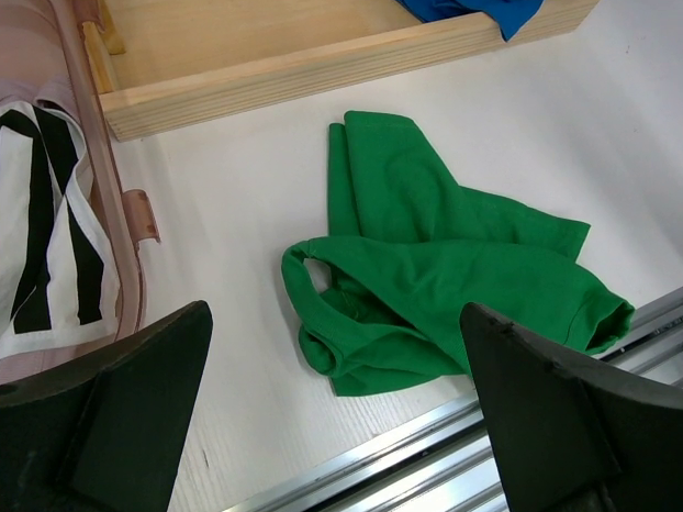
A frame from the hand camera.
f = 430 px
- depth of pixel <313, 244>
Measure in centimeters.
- Somewhere near 37.3 centimeters.
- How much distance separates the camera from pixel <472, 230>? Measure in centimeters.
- About 41.9 centimeters.
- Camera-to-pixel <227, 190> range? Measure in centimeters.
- Its depth is about 41.4 centimeters.
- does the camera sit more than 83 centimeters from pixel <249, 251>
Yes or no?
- no
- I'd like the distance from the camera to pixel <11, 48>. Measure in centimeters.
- Maybe 39.0 centimeters.
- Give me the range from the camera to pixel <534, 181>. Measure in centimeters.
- Maybe 47.1 centimeters.
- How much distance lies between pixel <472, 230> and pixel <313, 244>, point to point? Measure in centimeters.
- They're about 16.1 centimeters apart.
